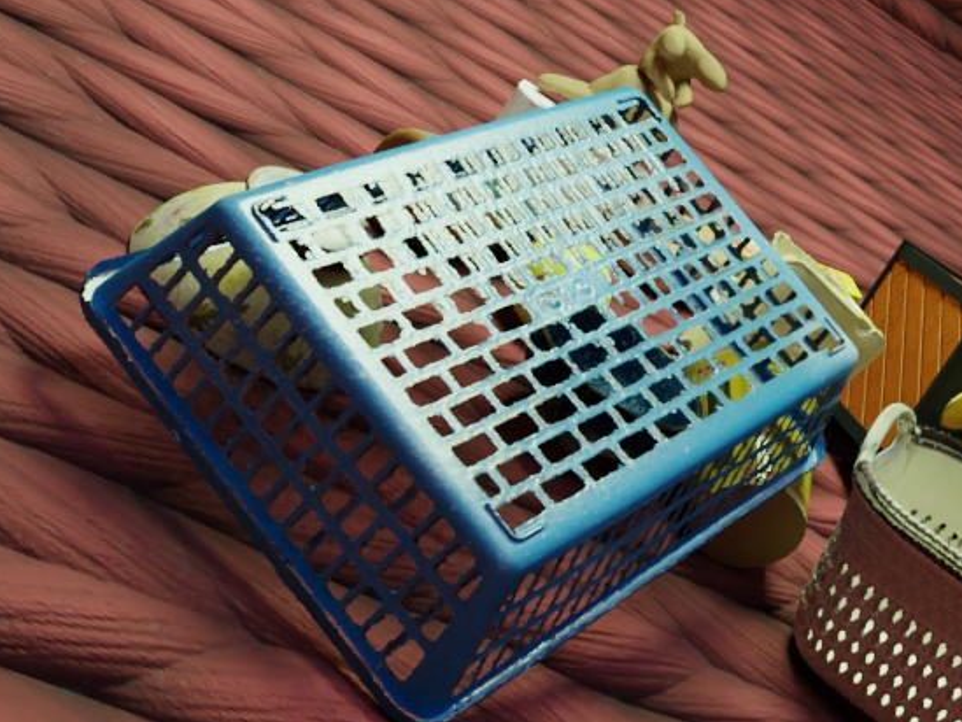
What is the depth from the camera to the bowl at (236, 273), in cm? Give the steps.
Edges: (181, 193), (325, 388)
Real size across the line of sight ~ 12.8 cm
Size in the image = sqrt((325 - 181)**2 + (388 - 193)**2) = 242 px
Focal length ~ 1610 px
Distance from the camera = focal length * real size / size in the image = 1610 * 12.8 / 242 = 85.2 cm
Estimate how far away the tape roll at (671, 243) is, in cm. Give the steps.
Edges: (599, 246), (741, 229)
Real size across the line of sight ~ 11.0 cm
Size in the image = sqrt((741 - 599)**2 + (246 - 229)**2) = 143 px
Distance from the camera = focal length * real size / size in the image = 1610 * 11.0 / 143 = 123.8 cm
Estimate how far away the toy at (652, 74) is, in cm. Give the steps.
Edges: (538, 90), (686, 18)
Real size across the line of sight ~ 12.7 cm
Size in the image = sqrt((686 - 538)**2 + (90 - 18)**2) = 165 px
Distance from the camera = focal length * real size / size in the image = 1610 * 12.7 / 165 = 123.9 cm
